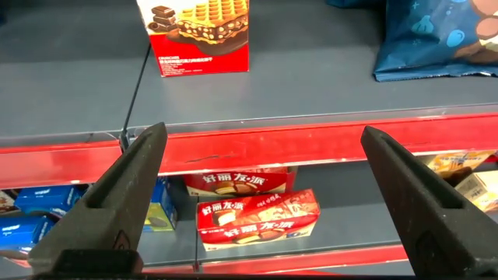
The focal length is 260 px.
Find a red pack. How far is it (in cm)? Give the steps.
Location: (253, 220)
Endpoints: (198, 227), (319, 210)
Apparent span = sqrt((319 - 198)^2 + (227 - 210)^2) = 122 px
Physical span ≈ 23.6 cm
Distance = focal length * physical span / apparent span = 260 * 23.6 / 122 = 50.3 cm
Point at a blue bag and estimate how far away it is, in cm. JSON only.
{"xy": [441, 32], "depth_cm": 23.7}
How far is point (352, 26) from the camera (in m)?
0.364
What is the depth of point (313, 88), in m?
0.265
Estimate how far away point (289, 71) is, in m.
0.286
